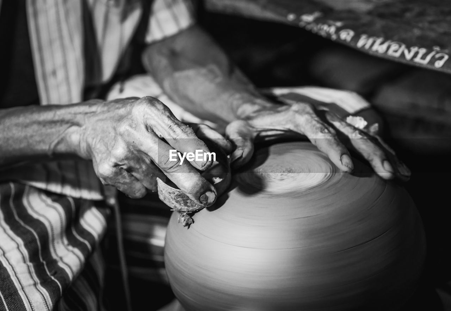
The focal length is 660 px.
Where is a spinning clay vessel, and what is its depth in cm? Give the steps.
Pixel: (298, 240)
Endpoints: (166, 250), (422, 229)
Size in pixels = sqrt((422 - 166)**2 + (250 - 229)**2) = 257 px
Actual size ~ 26.0 cm
Depth = focal length * actual size / size in pixels = 660 * 26.0 / 257 = 66.8 cm
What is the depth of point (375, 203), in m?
0.68
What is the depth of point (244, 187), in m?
0.70
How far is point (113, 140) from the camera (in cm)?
70.7
